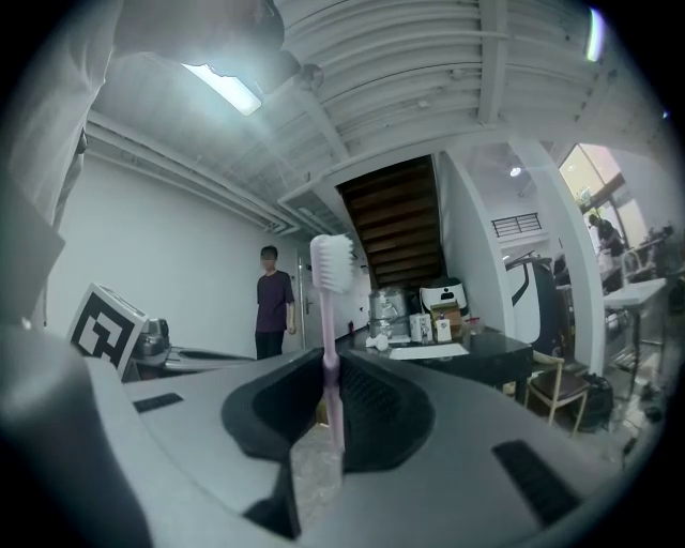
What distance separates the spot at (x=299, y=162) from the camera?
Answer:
1.66 m
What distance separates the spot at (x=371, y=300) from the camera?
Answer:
2.20 m
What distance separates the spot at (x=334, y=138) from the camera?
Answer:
1.29 m
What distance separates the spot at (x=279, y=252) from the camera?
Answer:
2.67 m
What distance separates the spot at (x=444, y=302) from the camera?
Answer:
1.69 m
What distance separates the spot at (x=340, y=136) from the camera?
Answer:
1.41 m
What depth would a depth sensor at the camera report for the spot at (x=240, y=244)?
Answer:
2.00 m
